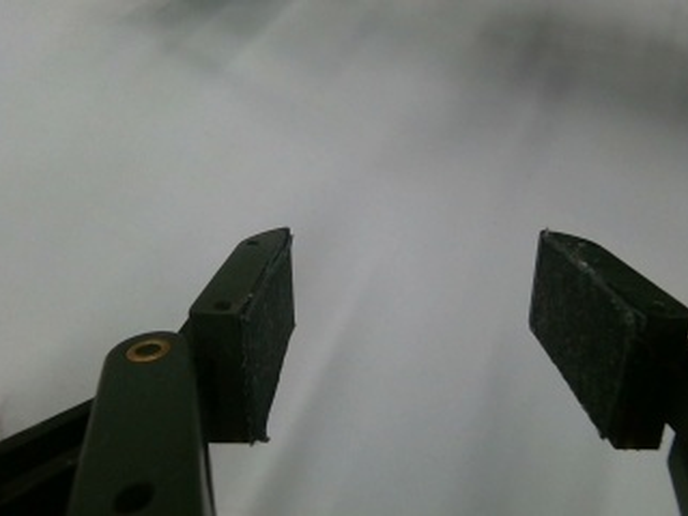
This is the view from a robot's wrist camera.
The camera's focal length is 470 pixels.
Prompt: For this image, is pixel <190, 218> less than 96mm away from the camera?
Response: nope

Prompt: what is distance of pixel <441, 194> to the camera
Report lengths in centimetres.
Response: 21.9

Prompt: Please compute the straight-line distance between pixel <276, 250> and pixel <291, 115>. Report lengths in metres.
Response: 0.148

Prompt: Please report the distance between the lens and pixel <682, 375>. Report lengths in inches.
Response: 2.7

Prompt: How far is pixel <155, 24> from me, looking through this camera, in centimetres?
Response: 24.0

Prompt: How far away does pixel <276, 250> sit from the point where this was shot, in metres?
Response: 0.096

